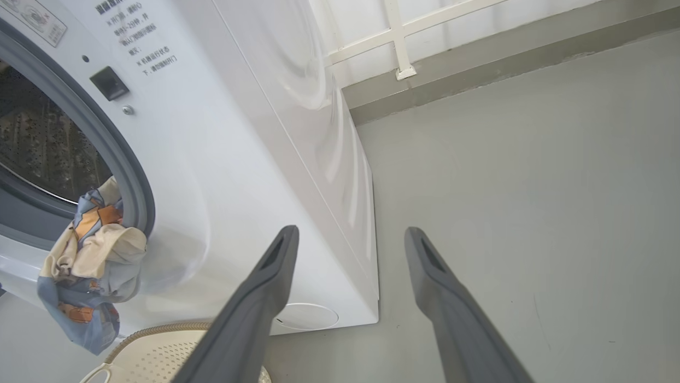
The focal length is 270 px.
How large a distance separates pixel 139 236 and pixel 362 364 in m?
0.356

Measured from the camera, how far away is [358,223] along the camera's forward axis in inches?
17.38

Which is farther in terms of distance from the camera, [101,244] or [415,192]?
[415,192]

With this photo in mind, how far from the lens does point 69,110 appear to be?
0.219m

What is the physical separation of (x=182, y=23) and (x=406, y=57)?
858 millimetres

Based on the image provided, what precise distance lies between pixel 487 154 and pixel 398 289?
38.1 cm

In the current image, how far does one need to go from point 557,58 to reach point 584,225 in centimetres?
60.2

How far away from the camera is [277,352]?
0.480 meters

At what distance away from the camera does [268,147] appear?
220mm

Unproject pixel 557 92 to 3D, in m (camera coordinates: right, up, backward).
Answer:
(0.567, 0.257, -0.659)

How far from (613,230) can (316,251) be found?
0.460 metres

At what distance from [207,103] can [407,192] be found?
20.12 inches

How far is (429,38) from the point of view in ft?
2.953

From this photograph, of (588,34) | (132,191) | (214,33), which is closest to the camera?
(214,33)

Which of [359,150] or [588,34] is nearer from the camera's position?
[359,150]

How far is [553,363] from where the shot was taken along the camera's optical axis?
315 mm

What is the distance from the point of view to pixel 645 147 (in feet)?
1.505

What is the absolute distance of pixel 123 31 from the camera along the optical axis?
0.525ft

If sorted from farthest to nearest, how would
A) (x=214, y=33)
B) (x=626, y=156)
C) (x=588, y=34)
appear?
(x=588, y=34)
(x=626, y=156)
(x=214, y=33)

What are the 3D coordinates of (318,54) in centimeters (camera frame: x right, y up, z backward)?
(-3.4, 23.6, -45.3)

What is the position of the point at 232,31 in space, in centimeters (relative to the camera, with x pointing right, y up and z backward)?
(-8.1, 12.1, -19.8)

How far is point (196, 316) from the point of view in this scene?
0.437 meters
